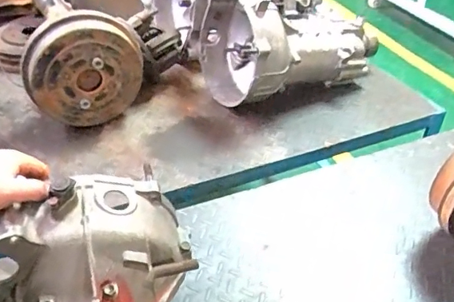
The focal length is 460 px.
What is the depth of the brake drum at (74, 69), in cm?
106.4
